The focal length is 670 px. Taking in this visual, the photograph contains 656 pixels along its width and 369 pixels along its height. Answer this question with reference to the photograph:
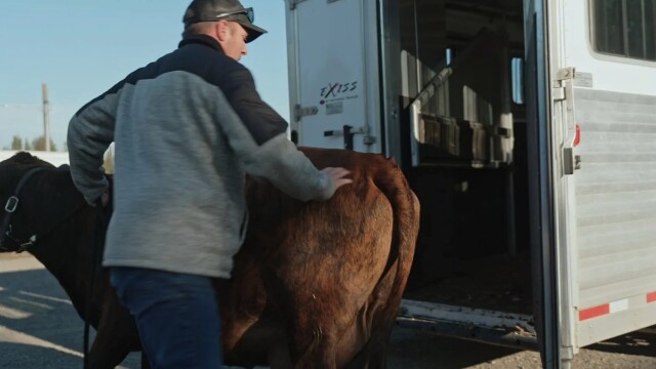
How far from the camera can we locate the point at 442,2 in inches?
252

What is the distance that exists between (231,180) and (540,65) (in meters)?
2.19

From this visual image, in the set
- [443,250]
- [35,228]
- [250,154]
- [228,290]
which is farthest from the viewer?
[443,250]

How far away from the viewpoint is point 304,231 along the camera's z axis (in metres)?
3.06

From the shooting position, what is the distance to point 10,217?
3.59 meters

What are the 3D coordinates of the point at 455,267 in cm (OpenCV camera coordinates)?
(118, 76, 622)

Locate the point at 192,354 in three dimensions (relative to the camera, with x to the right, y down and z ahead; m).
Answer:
(-0.42, 0.53, 2.08)

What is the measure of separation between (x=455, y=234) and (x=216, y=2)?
431 cm

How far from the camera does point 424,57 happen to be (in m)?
5.98

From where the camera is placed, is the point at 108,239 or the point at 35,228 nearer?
the point at 108,239

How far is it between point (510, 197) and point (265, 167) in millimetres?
5200

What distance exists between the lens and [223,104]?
2.19 m

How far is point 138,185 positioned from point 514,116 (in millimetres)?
6118

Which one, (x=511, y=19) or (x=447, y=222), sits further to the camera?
(x=511, y=19)

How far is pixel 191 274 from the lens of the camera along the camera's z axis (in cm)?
213

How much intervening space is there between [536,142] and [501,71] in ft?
11.8

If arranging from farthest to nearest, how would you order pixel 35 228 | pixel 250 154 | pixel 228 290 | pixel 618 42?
pixel 618 42 > pixel 35 228 > pixel 228 290 > pixel 250 154

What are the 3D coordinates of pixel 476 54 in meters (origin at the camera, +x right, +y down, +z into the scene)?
(1.49, -1.31, 6.77)

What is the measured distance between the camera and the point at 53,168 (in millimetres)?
3764

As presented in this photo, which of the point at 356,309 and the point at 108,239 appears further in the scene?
the point at 356,309

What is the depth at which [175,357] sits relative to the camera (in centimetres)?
208

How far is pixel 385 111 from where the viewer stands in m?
5.25

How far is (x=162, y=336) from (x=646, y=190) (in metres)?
3.48
